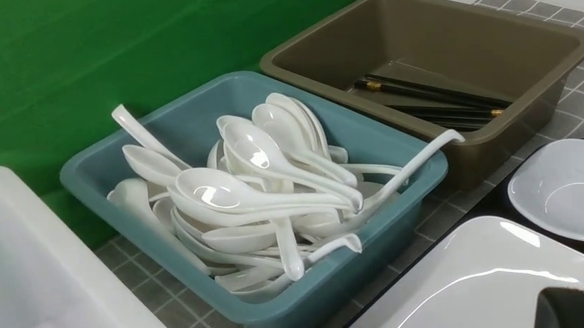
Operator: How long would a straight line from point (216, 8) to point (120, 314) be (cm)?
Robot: Approximately 38.6 cm
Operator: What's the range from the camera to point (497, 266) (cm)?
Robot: Approximately 51.9 cm
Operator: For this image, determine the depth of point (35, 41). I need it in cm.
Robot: Approximately 57.0 cm
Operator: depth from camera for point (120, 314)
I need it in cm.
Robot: Approximately 38.2 cm
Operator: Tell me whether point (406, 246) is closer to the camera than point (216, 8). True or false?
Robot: True
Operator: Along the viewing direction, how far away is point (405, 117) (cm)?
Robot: Approximately 57.9 cm
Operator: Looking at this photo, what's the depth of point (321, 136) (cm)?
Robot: Approximately 60.0 cm
